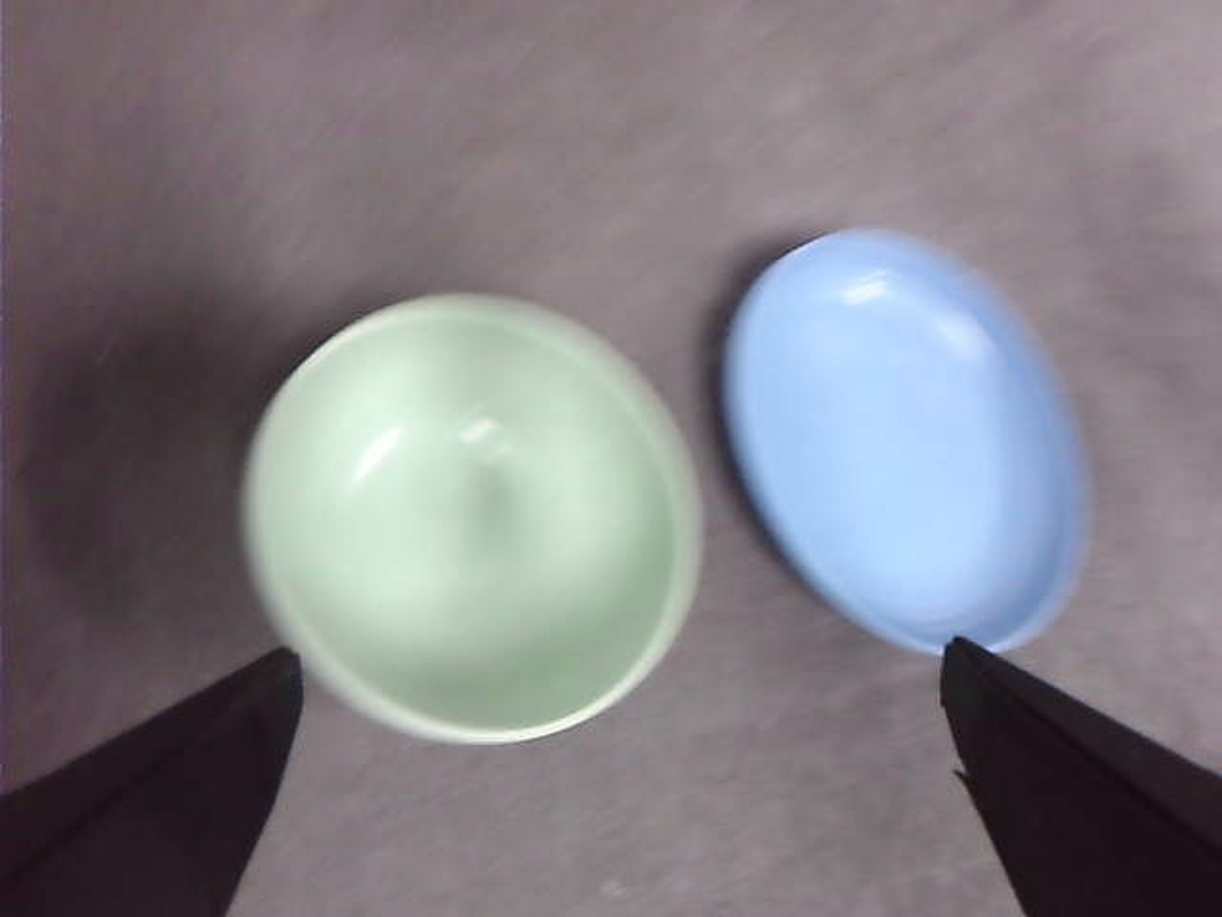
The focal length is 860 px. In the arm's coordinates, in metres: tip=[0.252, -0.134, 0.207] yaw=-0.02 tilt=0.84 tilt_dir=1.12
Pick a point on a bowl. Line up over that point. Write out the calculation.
Bowl: pixel (474, 518)
Where the gripper would land: (386, 753)
Error right in the image: about 0.023 m
Error up in the image: about 0.081 m
Image right, in the arm's axes = (cos(yaw), sin(yaw)) = (cos(-0.02), sin(-0.02)) = (1.000, -0.020)
Image up, in the arm's axes = (-sin(yaw), cos(yaw)) = (0.020, 1.000)
Move = error right * image right + error up * image up = 0.023 * (1.000, -0.020) + 0.081 * (0.020, 1.000) = (0.025, 0.081) m
New position = tip + move = (0.252, -0.134) + (0.025, 0.081) = (0.277, -0.053) m
Length of the move = sqrt(0.025^2 + 0.081^2) = 0.085 m
Already lined up (within 0.02 m)? 0.085 >= 0.02, so no
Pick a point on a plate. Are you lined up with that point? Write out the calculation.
Plate: pixel (907, 436)
Where the gripper would land: (386, 753)
Error right in the image: about 0.231 m
Error up in the image: about 0.149 m
Image right, in the arm's axes = (cos(yaw), sin(yaw)) = (cos(-0.02), sin(-0.02)) = (1.000, -0.020)
Image up, in the arm's axes = (-sin(yaw), cos(yaw)) = (0.020, 1.000)
Move = error right * image right + error up * image up = 0.231 * (1.000, -0.020) + 0.149 * (0.020, 1.000) = (0.234, 0.144) m
New position = tip + move = (0.252, -0.134) + (0.234, 0.144) = (0.486, 0.010) m
Length of the move = sqrt(0.234^2 + 0.144^2) = 0.275 m
Lined up (within 0.02 m)? 0.275 >= 0.02, so no
